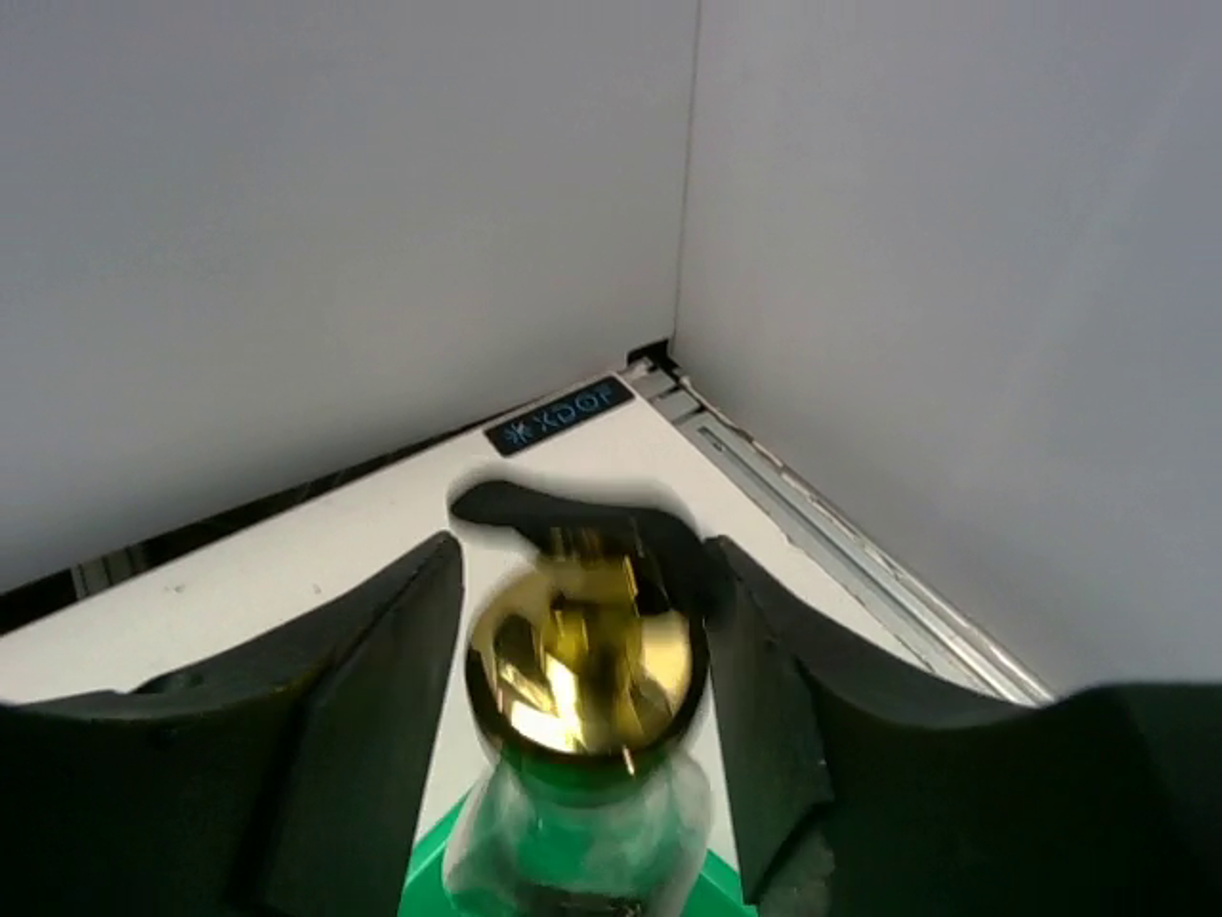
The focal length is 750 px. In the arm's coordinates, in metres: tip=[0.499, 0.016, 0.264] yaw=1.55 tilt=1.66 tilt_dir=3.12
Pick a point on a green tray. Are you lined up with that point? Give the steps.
Green tray: pixel (422, 887)
Going straight down, the gripper lands at: (616, 902)
Gap right in the picture ≈ -0.067 m
Gap up in the picture ≈ -0.014 m
Picture right, in the arm's axes = (cos(yaw), sin(yaw)) = (cos(1.55), sin(1.55)) = (0.021, 1.000)
Picture up, in the arm's axes = (-sin(yaw), cos(yaw)) = (-1.000, 0.021)
Move = gap right * picture right + gap up * picture up = -0.067 * (0.021, 1.000) + (-0.014) * (-1.000, 0.021) = (0.013, -0.067) m
Goal = tip + move = (0.499, 0.016) + (0.013, -0.067) = (0.512, -0.051) m
Length of the move = sqrt(0.013^2 + (-0.067)^2) = 0.068 m
Lined up (within 0.02 m)? 0.068 >= 0.02, so no
